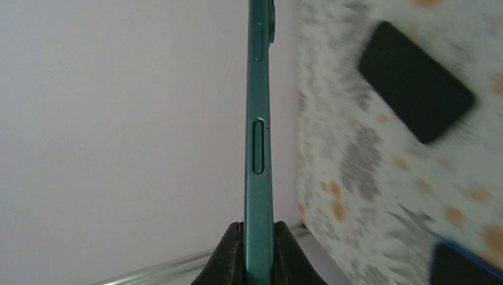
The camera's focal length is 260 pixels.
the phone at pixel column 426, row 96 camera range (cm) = 25.8
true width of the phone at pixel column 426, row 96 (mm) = 67
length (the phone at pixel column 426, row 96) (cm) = 13.5
